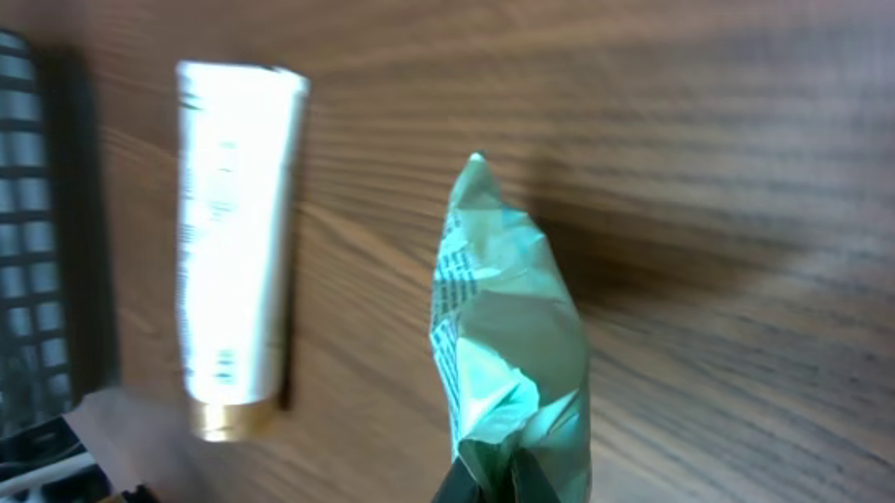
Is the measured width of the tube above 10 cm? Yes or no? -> No.
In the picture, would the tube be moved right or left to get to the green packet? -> Right.
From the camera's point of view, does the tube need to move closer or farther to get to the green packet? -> Closer.
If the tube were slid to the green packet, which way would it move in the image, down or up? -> Down.
